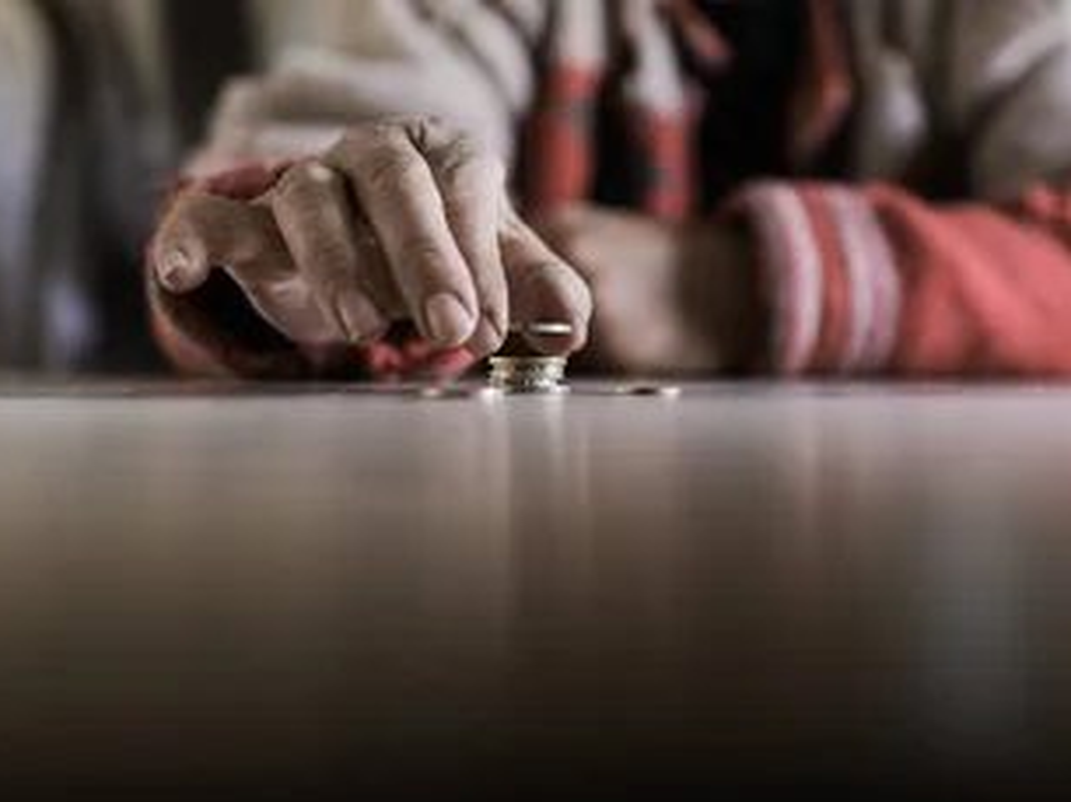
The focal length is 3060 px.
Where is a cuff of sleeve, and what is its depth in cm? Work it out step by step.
Position in the image: (824, 278)
Opposite edges: (792, 183), (859, 372)
Span in the image = sqrt((859 - 792)**2 + (372 - 183)**2) = 201 px
Actual span ~ 7.5 cm
Depth = focal length * actual span / span in the image = 3060 * 7.5 / 201 = 114.2 cm
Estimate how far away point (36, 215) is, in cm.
155.5
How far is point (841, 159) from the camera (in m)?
1.462
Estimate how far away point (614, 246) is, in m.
1.132
